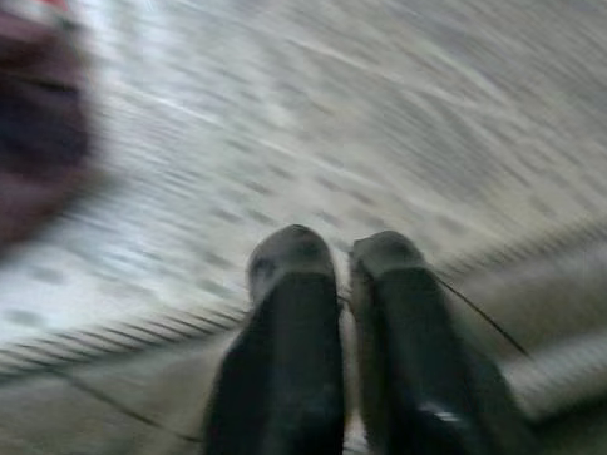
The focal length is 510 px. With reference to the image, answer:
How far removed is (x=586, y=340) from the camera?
0.870 feet

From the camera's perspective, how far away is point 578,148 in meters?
0.289

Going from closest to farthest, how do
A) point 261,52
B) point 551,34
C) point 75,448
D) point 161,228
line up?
point 75,448, point 161,228, point 261,52, point 551,34

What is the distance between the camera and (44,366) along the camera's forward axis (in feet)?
0.543

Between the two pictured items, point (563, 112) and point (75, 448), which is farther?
point (563, 112)

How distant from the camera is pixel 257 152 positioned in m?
0.247

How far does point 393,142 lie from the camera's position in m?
0.268

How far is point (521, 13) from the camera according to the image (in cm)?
41.1

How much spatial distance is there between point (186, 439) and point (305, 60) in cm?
22.1

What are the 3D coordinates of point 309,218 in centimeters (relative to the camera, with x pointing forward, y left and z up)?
(22.3, -0.2, 0.4)

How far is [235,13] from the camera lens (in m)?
0.336

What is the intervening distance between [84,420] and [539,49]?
37.0cm

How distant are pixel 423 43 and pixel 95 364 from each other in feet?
0.945

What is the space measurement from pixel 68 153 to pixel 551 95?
0.285 metres

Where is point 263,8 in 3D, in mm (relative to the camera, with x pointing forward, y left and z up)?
(348, 27, 150)

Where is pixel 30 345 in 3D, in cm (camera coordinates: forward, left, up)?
(16.7, 9.0, -3.9)

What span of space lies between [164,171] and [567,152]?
0.218 m

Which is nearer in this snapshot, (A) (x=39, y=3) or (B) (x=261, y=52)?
(A) (x=39, y=3)

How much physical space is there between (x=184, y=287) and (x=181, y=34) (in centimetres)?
18.5

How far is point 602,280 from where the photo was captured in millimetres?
250

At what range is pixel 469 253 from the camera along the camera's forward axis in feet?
0.737

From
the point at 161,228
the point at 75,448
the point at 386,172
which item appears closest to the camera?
the point at 75,448
